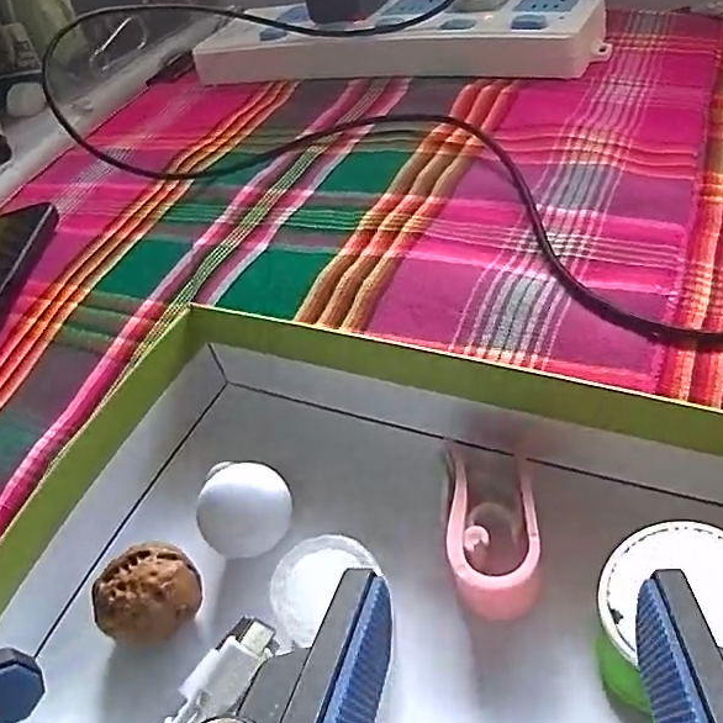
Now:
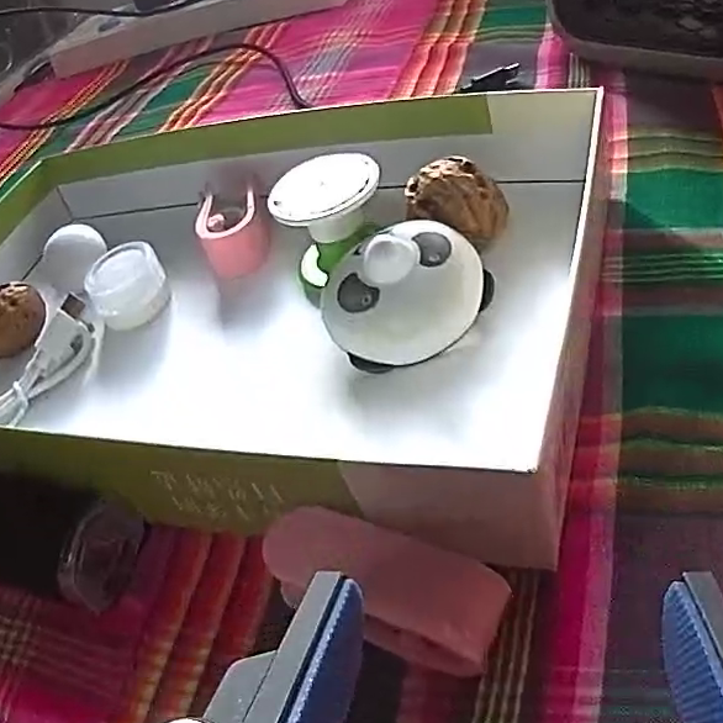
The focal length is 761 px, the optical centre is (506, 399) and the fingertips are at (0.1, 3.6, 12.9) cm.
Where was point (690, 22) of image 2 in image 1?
out of view
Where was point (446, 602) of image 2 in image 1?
out of view
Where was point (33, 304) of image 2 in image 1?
[187, 592]
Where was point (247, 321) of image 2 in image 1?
[519, 715]
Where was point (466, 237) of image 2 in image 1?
out of view
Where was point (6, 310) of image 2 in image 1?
[149, 606]
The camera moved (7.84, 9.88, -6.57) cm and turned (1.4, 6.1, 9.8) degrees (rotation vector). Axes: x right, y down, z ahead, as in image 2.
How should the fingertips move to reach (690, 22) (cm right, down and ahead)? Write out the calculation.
Match in image 1: out of view, so can't triangulate
Depth by eye ~ 26.6 cm
Right of the camera ~ 7.2 cm
Down from the camera ~ -14.8 cm
From the fingertips = (right, down, depth) - fingertips = (7.2, -14.8, 26.6) - (0.1, 3.6, 12.9) = (7.1, -18.4, 13.7) cm
Is that point where the fingertips would close? no
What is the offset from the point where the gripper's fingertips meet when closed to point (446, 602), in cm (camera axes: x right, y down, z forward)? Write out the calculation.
Match in image 1: out of view, so can't triangulate
Depth by eye ~ 13.3 cm
Right of the camera = (x - centre x) * depth / focal length = (446 - 506) * 13.3 / 761 = -1.0 cm
Down from the camera = (y - centre y) * depth / focal length = (602 - 399) * 13.3 / 761 = 3.5 cm
From the fingertips = (right, down, depth) - fingertips = (-1.0, 3.5, 13.3) - (0.1, 3.6, 12.9) = (-1.1, -0.1, 0.4) cm
Is that point where the fingertips would close? yes
